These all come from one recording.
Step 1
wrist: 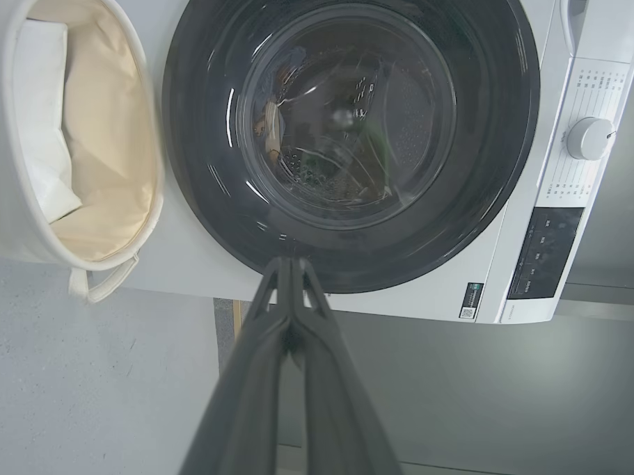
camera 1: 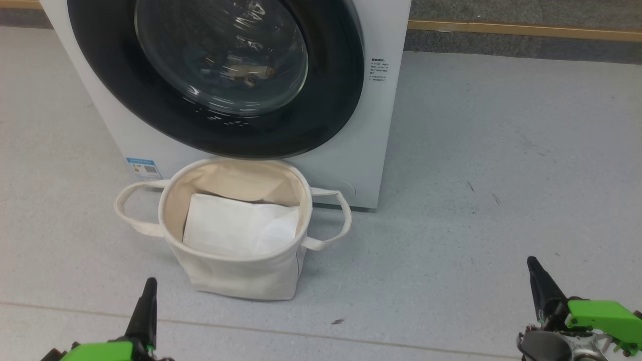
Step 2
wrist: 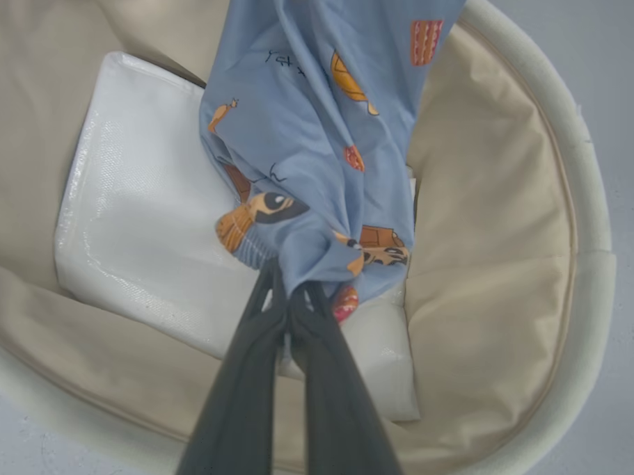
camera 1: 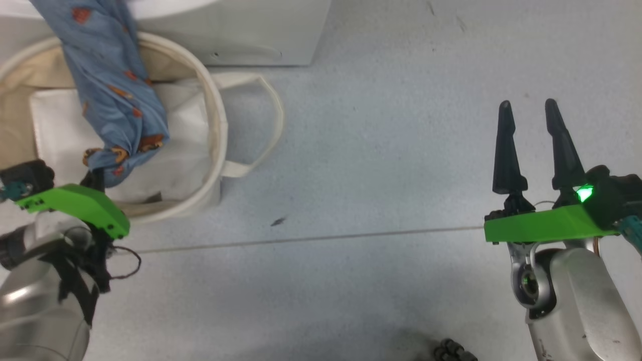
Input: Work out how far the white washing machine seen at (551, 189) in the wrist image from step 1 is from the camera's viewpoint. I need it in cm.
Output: 48.0 cm from the camera.
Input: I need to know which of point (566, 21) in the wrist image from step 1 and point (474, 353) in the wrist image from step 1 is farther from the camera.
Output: Point (474, 353) in the wrist image from step 1 is the farther one.
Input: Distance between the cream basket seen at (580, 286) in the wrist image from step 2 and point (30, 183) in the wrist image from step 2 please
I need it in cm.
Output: They're about 28.7 cm apart.
